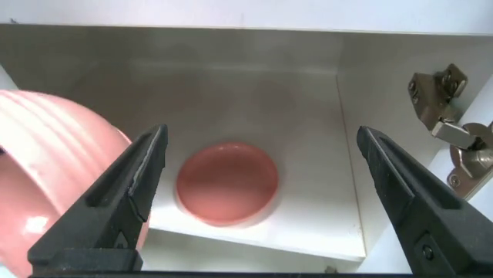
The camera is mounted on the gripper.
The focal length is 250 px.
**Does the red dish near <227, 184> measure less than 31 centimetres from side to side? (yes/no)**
yes

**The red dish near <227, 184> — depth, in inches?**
16.9 inches

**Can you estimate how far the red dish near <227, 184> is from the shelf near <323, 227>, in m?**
0.168 metres

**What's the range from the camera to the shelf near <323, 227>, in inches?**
14.9 inches

